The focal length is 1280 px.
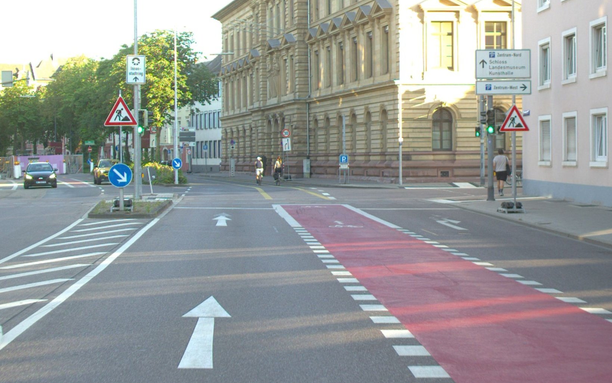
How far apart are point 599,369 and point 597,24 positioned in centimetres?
3155

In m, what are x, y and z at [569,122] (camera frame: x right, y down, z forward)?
(8.77, -2.27, 42.80)

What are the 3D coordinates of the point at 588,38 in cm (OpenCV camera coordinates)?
(883, -475, 4014)

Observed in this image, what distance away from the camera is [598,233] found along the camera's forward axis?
84.7ft

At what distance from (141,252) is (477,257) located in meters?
5.08

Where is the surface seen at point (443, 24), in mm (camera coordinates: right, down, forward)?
(7779, -9406, 72757)

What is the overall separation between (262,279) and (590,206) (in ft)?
71.7

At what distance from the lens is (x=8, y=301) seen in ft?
42.5

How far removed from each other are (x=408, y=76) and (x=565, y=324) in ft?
200

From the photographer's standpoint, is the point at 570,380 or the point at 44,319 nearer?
the point at 570,380

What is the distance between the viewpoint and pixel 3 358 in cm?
936

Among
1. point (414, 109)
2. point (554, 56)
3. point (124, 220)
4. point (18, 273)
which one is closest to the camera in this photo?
point (18, 273)

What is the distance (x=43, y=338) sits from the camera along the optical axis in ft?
34.0

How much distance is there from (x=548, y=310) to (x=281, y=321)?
2.85m

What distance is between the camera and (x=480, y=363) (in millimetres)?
9466

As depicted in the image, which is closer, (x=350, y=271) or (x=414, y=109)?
(x=350, y=271)

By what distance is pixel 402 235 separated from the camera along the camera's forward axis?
2440cm

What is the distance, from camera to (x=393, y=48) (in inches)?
2989

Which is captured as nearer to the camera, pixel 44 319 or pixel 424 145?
pixel 44 319

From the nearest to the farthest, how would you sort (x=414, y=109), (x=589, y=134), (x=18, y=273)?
(x=18, y=273) < (x=589, y=134) < (x=414, y=109)

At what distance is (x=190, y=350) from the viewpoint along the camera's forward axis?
9.84 meters

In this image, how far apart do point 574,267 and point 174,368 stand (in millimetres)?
10316

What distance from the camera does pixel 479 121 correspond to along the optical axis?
7292cm
